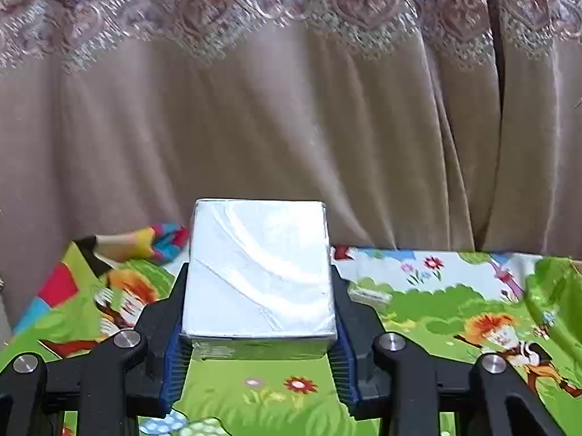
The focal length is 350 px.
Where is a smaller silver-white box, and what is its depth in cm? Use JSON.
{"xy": [261, 272], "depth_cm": 9.4}
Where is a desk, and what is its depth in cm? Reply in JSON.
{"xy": [464, 317], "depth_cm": 50.3}
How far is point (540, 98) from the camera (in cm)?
49.7
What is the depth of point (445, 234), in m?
0.67
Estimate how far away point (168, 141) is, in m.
0.72
